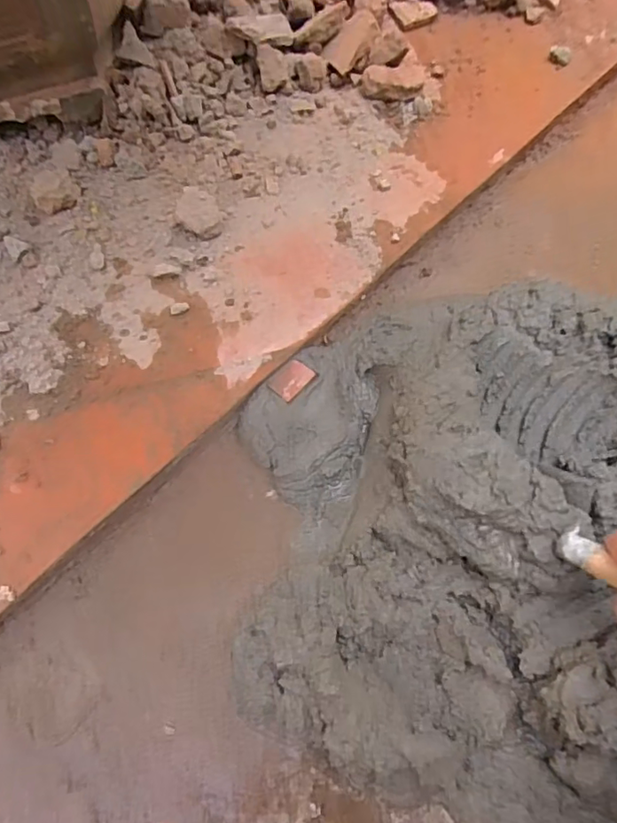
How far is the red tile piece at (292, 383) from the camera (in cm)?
69.0
